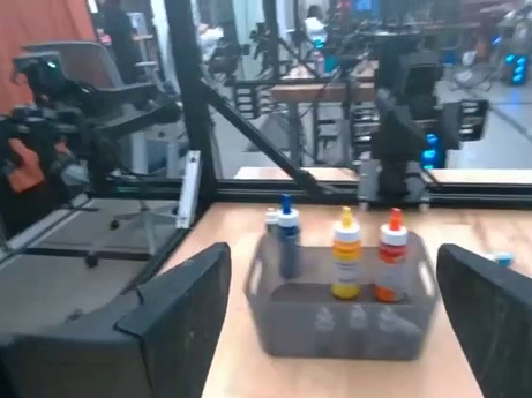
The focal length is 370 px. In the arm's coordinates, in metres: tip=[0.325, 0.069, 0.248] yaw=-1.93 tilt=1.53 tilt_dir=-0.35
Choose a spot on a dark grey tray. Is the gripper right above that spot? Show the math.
Dark grey tray: pixel (312, 324)
Where the gripper would land: below the image
Error right in the image ≈ -0.005 m
Error up in the image ≈ 0.205 m
Image right, in the arm's axes = (cos(yaw), sin(yaw)) = (cos(-1.93), sin(-1.93)) = (-0.352, -0.936)
Image up, in the arm's axes = (-sin(yaw), cos(yaw)) = (0.936, -0.352)
Move = error right × image right + error up × image up = -0.005 × (-0.352, -0.936) + 0.205 × (0.936, -0.352) = (0.194, -0.067) m
Goal = tip + move = (0.325, 0.069) + (0.194, -0.067) = (0.519, 0.002) m
Length of the move = √(0.194² + (-0.067)²) = 0.205 m
Lined up (within 0.02 m)? 0.205 ≥ 0.02, so no
